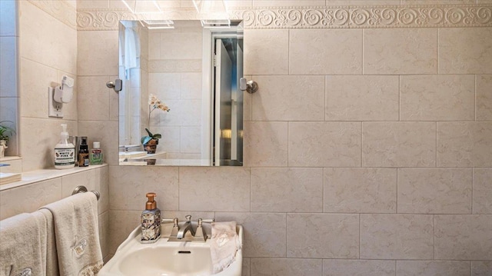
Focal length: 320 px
Q1. Length of the beige wall tile at pixel x=434, y=191 (longest side)?
A1. Looks like 0.33 m.

Q2. Would you mind estimating how wide the mirror is?
A2. 0.56 m wide.

Q3. What does the white pump bottle at pixel x=64, y=151 measure across?
A3. Probably around 0.08 m.

Q4. If you measured the white pump bottle at pixel x=64, y=151 with a tape, what would you get along its longest side?
A4. About 0.18 m, I think.

